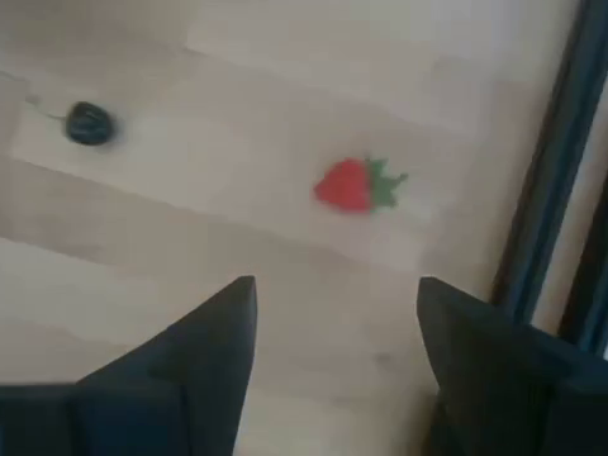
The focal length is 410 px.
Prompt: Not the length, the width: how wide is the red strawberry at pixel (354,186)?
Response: roughly 1.4 inches

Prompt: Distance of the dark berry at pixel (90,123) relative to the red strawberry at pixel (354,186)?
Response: roughly 6.3 inches

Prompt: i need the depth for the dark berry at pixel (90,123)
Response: roughly 9.2 inches

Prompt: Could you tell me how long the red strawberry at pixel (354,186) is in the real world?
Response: roughly 2.1 inches

